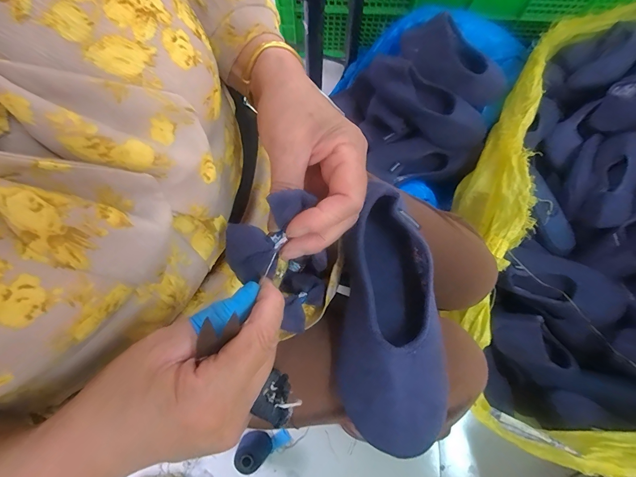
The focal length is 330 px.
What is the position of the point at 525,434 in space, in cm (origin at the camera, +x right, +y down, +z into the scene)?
(30.2, 28.7, 48.6)

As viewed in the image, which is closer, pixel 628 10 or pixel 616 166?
pixel 616 166

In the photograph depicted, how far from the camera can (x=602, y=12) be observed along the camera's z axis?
2.688ft

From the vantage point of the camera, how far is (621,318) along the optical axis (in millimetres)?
579

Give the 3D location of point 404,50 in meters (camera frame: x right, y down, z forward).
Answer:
(0.145, -0.314, 0.554)

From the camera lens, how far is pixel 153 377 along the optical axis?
16.3 centimetres

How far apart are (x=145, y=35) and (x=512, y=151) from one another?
59.9 cm

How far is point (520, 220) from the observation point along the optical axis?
19.33 inches

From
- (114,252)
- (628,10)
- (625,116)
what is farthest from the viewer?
(628,10)

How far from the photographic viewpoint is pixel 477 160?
0.68 metres

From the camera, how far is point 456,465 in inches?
29.70

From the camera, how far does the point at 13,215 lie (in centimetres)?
14.0

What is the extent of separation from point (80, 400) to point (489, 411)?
21.15 inches

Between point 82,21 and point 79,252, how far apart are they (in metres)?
0.10

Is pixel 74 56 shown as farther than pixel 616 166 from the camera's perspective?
No

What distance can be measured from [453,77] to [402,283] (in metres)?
0.44

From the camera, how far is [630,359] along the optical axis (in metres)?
0.56

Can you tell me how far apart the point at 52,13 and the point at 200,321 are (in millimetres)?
158

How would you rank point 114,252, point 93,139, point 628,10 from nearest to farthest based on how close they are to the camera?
point 93,139 < point 114,252 < point 628,10

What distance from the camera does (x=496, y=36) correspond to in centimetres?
74.5

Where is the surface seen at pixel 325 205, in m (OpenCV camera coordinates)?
(0.005, -0.020, 0.205)

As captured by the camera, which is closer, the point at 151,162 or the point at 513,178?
the point at 151,162

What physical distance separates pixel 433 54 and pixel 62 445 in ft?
2.16
